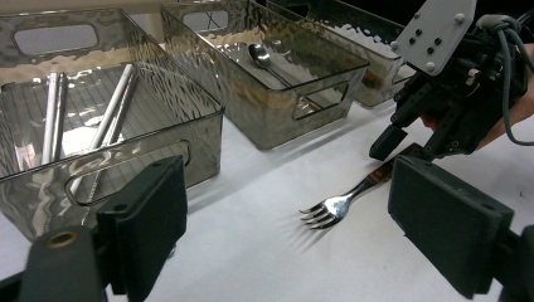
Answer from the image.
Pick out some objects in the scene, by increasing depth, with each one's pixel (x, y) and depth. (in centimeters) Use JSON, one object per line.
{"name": "clear gray plastic bin", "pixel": [312, 83], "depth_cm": 27.0}
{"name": "silver metal utensil", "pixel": [52, 102], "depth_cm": 29.7}
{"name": "clear gray plastic bin", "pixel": [169, 113], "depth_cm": 31.9}
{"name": "metal spoon", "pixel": [258, 53], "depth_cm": 43.8}

